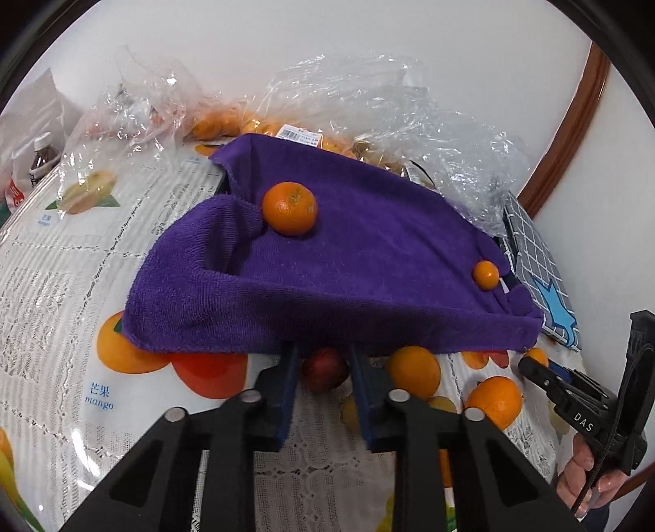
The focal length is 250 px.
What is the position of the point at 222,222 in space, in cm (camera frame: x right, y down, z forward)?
(-5.7, -3.5, 13.3)

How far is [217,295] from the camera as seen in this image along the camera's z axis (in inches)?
4.00

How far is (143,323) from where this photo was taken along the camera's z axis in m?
0.099

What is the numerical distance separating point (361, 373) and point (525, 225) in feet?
1.704

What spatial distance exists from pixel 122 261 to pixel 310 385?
13.9 cm

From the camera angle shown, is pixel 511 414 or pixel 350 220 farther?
pixel 350 220

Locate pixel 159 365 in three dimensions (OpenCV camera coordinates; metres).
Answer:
(-0.080, 0.039, 0.098)

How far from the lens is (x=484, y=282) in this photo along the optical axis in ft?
0.780

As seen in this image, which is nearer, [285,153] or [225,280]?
[225,280]

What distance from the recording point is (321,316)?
12.0 cm

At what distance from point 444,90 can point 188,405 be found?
577 millimetres

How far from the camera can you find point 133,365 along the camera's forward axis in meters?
0.092

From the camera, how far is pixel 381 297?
0.180 meters

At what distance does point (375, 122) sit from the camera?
0.331 metres

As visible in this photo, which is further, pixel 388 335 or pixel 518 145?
pixel 518 145

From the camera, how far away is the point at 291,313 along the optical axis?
4.54 inches

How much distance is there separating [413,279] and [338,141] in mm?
225

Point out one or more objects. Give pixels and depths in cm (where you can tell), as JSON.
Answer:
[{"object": "bottle", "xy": [41, 158]}, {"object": "small kumquat", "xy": [486, 274], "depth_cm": 23.6}, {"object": "purple towel", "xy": [348, 254], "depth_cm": 19.8}, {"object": "dark red fruit", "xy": [324, 368], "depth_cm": 11.5}]
